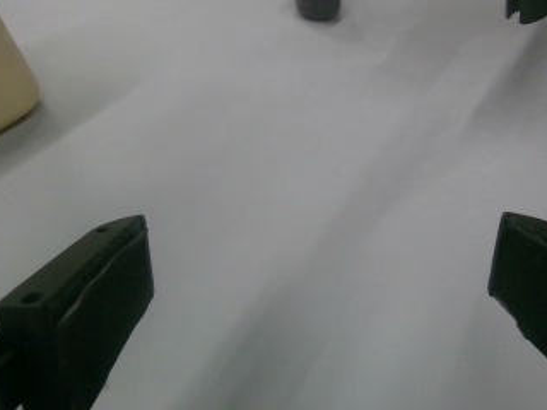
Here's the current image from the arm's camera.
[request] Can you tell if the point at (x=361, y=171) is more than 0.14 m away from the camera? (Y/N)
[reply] Y
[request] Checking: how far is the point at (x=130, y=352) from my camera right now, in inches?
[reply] 5.6 in
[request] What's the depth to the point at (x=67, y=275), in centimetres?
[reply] 6.6 cm
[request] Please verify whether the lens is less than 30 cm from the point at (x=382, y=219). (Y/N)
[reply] Y
